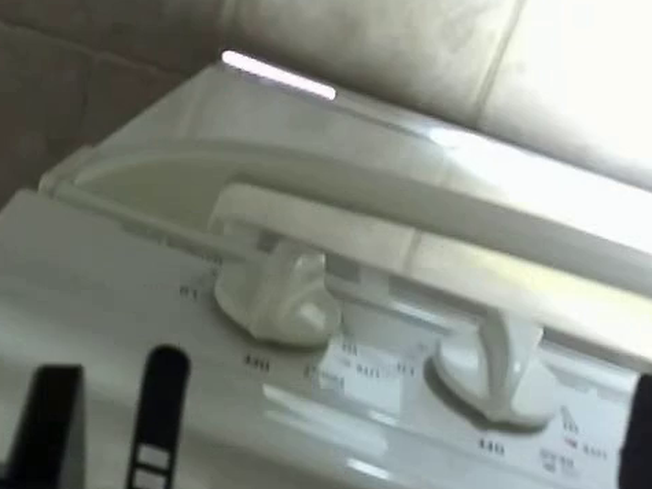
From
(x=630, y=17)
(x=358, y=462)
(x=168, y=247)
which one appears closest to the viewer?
(x=358, y=462)

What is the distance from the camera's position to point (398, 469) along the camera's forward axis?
348 millimetres

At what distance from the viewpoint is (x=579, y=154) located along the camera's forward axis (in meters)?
1.193

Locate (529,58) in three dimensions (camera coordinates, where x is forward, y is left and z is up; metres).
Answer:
(1.165, -0.216, 0.201)

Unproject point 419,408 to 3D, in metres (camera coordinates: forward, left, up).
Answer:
(0.386, -0.034, -0.062)

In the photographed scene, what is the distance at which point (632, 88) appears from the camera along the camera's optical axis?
1172mm

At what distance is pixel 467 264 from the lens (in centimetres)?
47.7

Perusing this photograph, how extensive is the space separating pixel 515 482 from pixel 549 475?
0.016 metres

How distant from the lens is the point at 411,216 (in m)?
0.472

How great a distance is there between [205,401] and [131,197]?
0.499 feet

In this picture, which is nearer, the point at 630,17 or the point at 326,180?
the point at 326,180

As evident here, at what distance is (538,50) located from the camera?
3.815 ft

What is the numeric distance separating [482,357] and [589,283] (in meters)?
0.107

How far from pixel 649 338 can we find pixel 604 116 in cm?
73.9

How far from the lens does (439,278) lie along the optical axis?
0.466 meters

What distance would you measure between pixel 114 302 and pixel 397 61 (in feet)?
2.746

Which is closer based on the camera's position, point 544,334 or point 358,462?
point 358,462

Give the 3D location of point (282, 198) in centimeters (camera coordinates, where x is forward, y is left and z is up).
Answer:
(47.6, 2.1, 2.1)

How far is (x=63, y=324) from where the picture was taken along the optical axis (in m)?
0.352

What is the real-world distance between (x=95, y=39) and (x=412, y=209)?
79.7 cm

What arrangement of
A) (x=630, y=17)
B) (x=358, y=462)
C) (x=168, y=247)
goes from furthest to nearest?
(x=630, y=17), (x=168, y=247), (x=358, y=462)

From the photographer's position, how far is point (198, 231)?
0.443m
